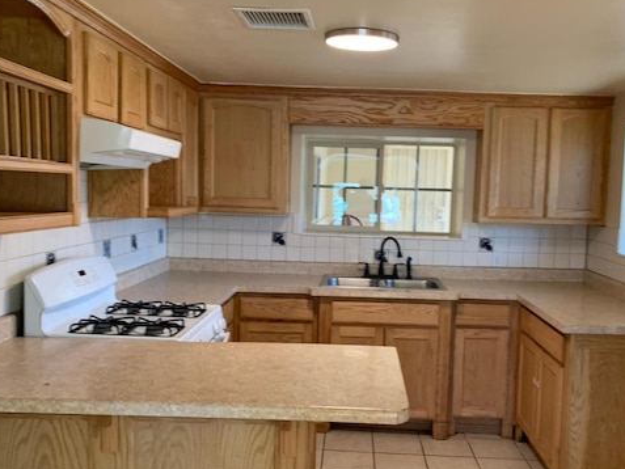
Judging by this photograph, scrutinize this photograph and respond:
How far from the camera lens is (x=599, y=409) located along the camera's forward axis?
2.87 meters

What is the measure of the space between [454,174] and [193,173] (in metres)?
1.80

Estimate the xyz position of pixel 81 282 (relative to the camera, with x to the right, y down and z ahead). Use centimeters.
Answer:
(-100, 21, 273)

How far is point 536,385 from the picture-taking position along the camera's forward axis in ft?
11.0

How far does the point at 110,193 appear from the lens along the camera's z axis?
10.0ft

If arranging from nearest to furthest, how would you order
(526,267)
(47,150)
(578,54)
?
(47,150) < (578,54) < (526,267)

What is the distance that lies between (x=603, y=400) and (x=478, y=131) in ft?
6.20

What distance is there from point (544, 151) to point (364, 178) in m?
1.22

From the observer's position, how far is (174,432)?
1.90 meters

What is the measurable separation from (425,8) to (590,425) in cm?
207

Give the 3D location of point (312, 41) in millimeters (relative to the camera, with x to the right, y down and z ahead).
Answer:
(2, -832, 2700)

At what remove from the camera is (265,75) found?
11.8ft

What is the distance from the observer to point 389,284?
13.3 feet

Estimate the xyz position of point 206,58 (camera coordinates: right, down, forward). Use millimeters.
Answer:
(-535, -891, 3194)

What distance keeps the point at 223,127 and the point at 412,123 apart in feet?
3.93

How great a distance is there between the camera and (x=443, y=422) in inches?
146

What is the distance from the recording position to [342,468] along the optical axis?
330cm

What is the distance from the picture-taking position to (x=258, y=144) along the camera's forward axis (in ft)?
13.1

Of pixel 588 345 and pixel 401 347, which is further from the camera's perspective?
pixel 401 347

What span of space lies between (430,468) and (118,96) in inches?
96.8

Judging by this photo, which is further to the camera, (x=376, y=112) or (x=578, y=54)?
(x=376, y=112)

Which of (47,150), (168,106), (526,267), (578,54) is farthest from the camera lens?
(526,267)

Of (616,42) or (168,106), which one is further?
(168,106)
